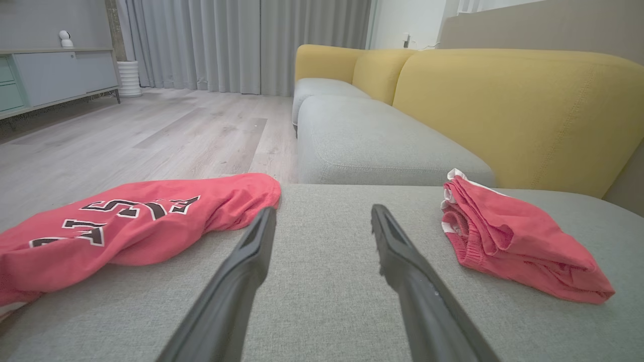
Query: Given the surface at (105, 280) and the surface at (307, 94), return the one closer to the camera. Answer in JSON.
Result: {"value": "surface at (105, 280)"}
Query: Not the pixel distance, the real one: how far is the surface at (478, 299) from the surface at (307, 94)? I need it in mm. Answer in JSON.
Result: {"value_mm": 1674}
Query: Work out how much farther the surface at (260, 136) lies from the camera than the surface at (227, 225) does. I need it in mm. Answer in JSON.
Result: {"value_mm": 1566}
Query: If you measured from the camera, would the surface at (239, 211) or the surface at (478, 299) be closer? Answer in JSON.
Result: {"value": "surface at (478, 299)"}
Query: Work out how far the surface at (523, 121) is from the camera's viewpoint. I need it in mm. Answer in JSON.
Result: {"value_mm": 689}
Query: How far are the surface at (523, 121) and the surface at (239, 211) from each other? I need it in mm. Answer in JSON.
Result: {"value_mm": 816}
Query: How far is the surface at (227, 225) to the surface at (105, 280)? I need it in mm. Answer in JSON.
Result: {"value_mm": 126}
